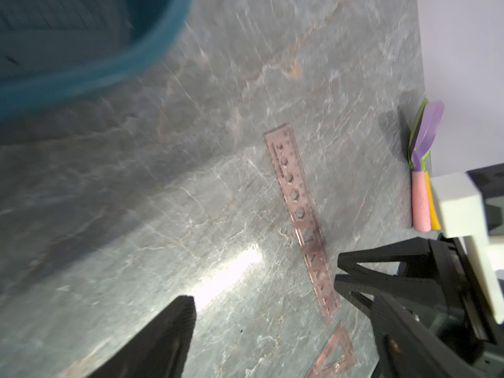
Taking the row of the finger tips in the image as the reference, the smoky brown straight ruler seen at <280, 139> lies above it.
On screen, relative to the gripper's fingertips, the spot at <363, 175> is higher.
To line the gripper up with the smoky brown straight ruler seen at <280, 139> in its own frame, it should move 1 mm right and 39 mm up.
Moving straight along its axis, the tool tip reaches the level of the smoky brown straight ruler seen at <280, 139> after 120 mm.
